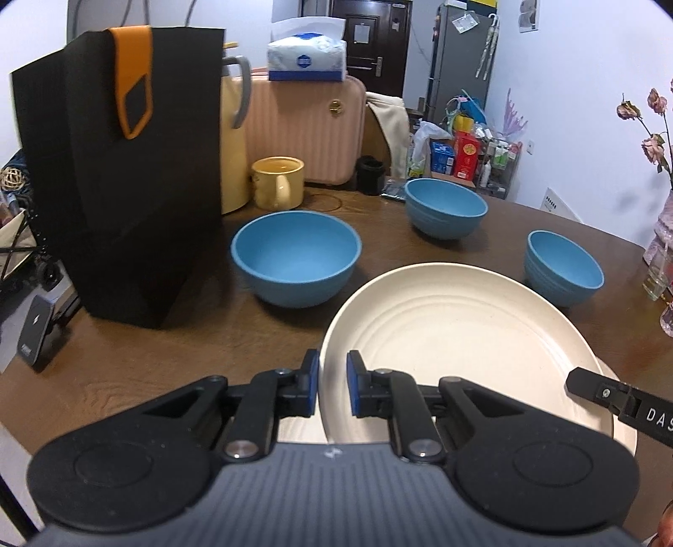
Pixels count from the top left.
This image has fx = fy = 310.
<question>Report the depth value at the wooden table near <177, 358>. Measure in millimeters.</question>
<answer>310 millimeters.</answer>
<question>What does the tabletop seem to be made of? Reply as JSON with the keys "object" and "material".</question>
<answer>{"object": "tabletop", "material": "wood"}</answer>
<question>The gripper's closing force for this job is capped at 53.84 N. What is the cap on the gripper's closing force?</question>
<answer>53.84 N</answer>
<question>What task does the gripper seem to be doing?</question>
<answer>Picking up or placing a plate</answer>
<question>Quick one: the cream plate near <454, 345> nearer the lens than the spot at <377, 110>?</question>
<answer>Yep.</answer>
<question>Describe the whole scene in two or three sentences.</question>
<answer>A black gripper is at a cream plate over a brown wooden table, with three blue bowls nearby. A large black bag with an orange strap stands on the left, near a yellow mug and a pink ribbed case with a pack of tissues on top. Farther back are assorted household items, a dark door and a grey cabinet or fridge, with dried flowers at the right edge.</answer>
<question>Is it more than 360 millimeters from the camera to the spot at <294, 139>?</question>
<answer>Yep.</answer>
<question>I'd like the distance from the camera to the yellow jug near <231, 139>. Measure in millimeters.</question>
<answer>471 millimeters.</answer>
